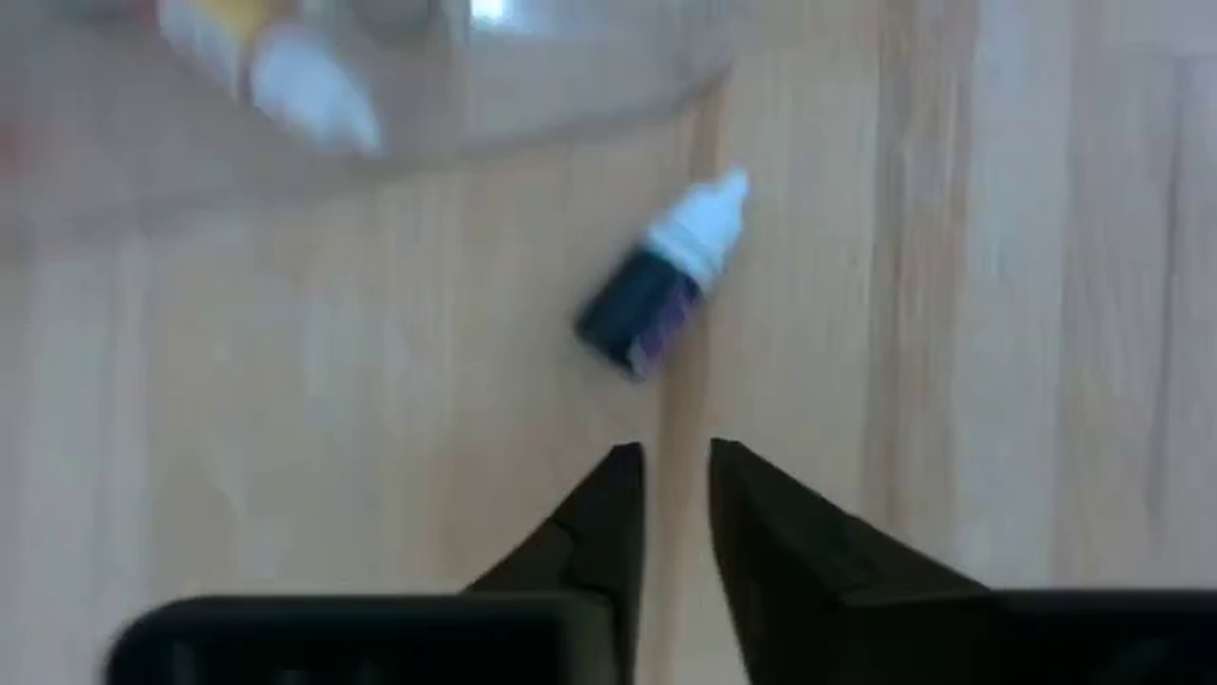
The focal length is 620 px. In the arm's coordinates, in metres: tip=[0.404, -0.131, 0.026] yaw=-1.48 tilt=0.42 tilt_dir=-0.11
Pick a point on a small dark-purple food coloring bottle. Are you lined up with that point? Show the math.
Small dark-purple food coloring bottle: at (660, 286)
Where the gripper would land: (649, 442)
Error right in the picture ~ 0.001 m
Error up in the picture ~ 0.032 m
Picture right, in the arm's axes = (cos(yaw), sin(yaw)) = (cos(-1.48), sin(-1.48)) = (0.091, -0.996)
Picture up, in the arm's axes = (-sin(yaw), cos(yaw)) = (0.996, 0.091)
Move = error right * picture right + error up * picture up = 0.001 * (0.091, -0.996) + 0.032 * (0.996, 0.091) = (0.032, 0.002) m
Goal = tip + move = (0.404, -0.131) + (0.032, 0.002) = (0.436, -0.129) m
Length of the move = sqrt(0.032**2 + 0.002**2) = 0.032 m
Lined up (within 0.02 m)? 0.032 >= 0.02, so no
